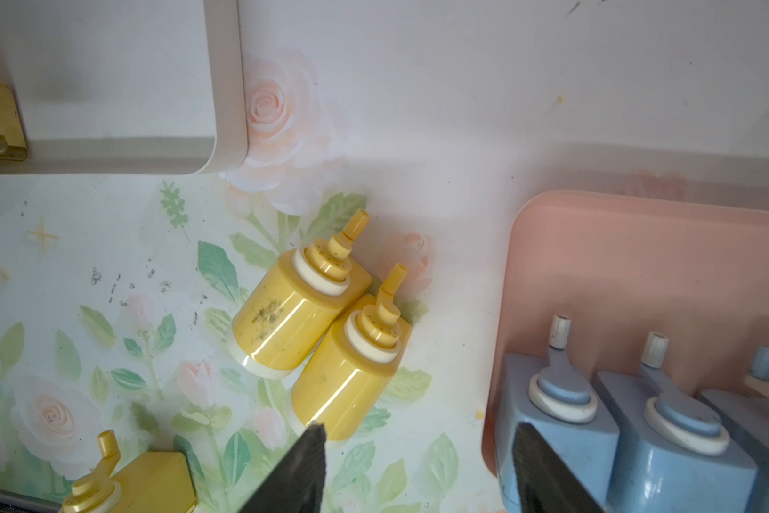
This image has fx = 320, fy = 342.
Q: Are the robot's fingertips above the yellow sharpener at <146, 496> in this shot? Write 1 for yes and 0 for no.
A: 1
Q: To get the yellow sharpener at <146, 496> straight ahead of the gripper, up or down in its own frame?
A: down
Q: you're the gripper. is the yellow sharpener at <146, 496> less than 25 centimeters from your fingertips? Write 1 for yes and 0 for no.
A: 0
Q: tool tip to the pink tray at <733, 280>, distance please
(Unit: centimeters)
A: ~24.2 centimeters
